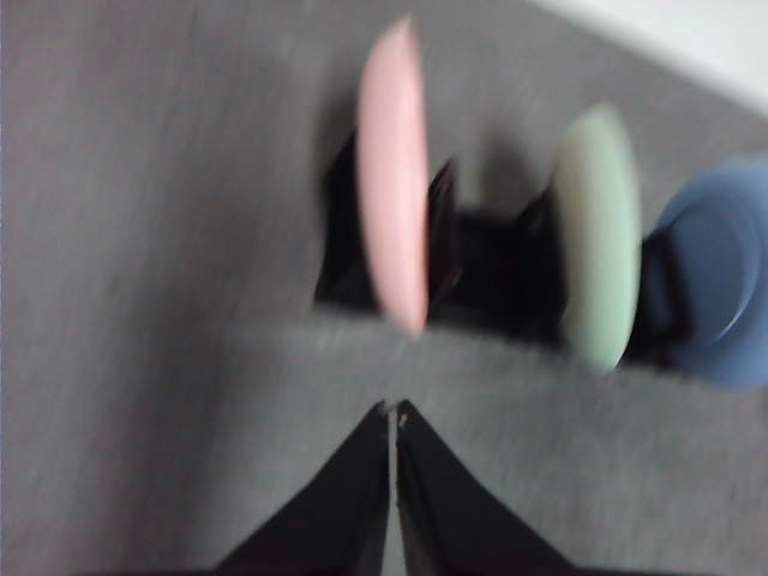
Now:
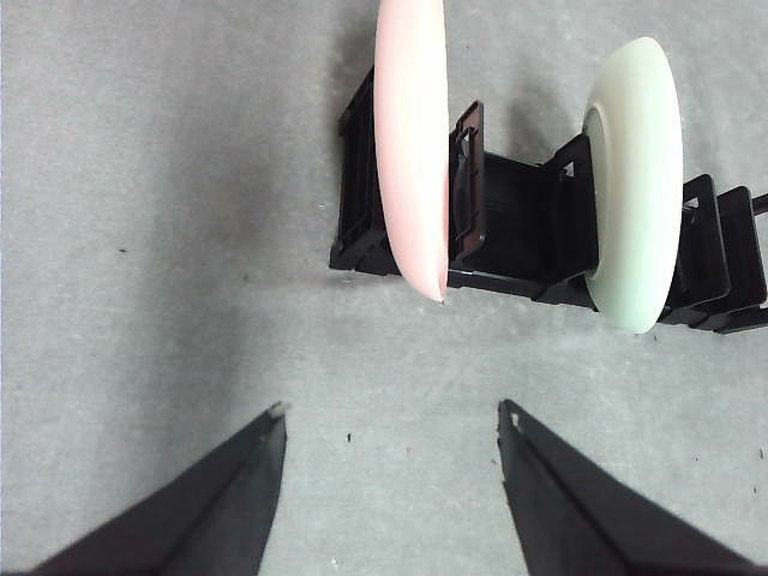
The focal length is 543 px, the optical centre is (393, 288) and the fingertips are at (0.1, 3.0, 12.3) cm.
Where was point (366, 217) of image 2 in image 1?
[349, 258]
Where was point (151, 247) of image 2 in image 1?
[144, 283]
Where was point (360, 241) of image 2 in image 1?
[344, 279]
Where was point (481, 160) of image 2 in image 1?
[457, 209]
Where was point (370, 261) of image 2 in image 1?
[353, 296]
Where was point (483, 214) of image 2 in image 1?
[459, 255]
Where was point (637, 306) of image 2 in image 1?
[603, 342]
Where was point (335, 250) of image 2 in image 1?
[320, 286]
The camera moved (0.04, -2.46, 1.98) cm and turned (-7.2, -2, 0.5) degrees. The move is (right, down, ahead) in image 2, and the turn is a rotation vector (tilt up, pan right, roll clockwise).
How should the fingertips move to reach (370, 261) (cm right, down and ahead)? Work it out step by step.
Match in image 1: (353, 296)
Lens distortion: small
With the camera's turn undone = (353, 296) rotated by (7.2, 2, -0.5) degrees = (372, 228)
Shift in y = 228 - 261 = -33 px
Pixels from centre = 228 - 288 = -60 px
Depth = (focal length × move down - pixels from centre × move ahead) / shift = (543 × (-2.46) - (-60) × 1.98) / (-33) = (-1335.78 - (-118.8)) / (-33) = -1216.98 / (-33) = 36.9 cm
Right of the camera = (x - centre x) × depth / focal length = (370 - 393) × 36.9 / 543 = -1.6 cm
Down from the camera = (y - centre y) × depth / focal length = (261 - 288) × 36.9 / 543 = -1.8 cm
Offset = (right, down, depth) - fingertips = (-1.6, -1.8, 36.9) - (0.1, 3.0, 12.3) = (-1.7, -4.8, 24.6) cm
Between the fingers? no
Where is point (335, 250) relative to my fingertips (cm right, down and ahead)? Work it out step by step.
Match in image 1: (320, 286)
Lens distortion: small
With the camera's turn undone = (320, 286) rotated by (7.2, 2, -0.5) degrees = (338, 218)
Shift in y = 218 - 250 = -32 px
Pixels from centre = 218 - 288 = -70 px
Depth = (focal length × move down - pixels from centre × move ahead) / shift = (543 × (-2.46) - (-70) × 1.98) / (-32) = (-1335.78 - (-138.6)) / (-32) = -1197.18 / (-32) = 37.4 cm
Right of the camera = (x - centre x) × depth / focal length = (335 - 393) × 37.4 / 543 = -4.0 cm
Down from the camera = (y - centre y) × depth / focal length = (250 - 288) × 37.4 / 543 = -2.6 cm
Offset = (right, down, depth) - fingertips = (-4.0, -2.6, 37.4) - (0.1, 3.0, 12.3) = (-4.1, -5.6, 25.1) cm
Between the fingers? no
